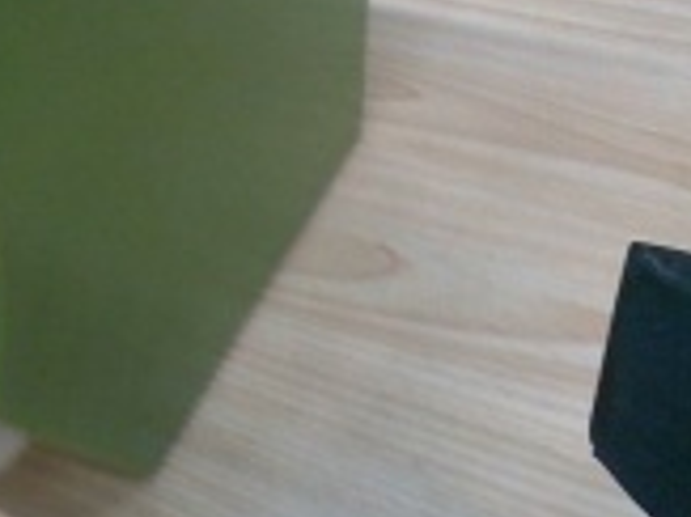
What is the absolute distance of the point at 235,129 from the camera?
0.170 metres

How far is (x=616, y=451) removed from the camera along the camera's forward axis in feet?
0.320

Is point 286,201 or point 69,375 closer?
point 69,375

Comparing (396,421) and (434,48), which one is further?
(434,48)

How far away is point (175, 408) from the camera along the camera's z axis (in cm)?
18.3

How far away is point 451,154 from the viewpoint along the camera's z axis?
0.253 meters

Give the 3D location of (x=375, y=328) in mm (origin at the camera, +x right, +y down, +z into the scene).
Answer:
(6, 16, 213)

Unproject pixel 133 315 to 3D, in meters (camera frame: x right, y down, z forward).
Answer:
(-0.035, 0.010, 0.151)

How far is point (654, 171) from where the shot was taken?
0.250 metres

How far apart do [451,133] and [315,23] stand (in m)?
0.072

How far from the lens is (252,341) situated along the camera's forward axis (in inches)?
8.21

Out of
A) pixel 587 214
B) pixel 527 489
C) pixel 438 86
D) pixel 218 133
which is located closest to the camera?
pixel 218 133

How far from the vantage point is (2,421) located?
0.120 meters

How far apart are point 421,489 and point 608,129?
120 millimetres

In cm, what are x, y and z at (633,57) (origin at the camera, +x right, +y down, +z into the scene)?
(7.8, -5.7, 28.2)

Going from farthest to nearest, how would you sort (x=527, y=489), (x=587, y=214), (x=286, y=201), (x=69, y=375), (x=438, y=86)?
(x=438, y=86)
(x=587, y=214)
(x=286, y=201)
(x=527, y=489)
(x=69, y=375)

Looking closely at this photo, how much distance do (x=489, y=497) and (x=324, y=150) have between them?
91mm

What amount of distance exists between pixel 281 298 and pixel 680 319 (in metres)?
0.136

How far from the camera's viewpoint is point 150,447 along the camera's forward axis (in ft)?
0.576

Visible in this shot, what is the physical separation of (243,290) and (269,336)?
0.014 metres

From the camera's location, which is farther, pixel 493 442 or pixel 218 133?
pixel 493 442

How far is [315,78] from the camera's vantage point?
0.208 m

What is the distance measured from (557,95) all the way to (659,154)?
1.25 inches
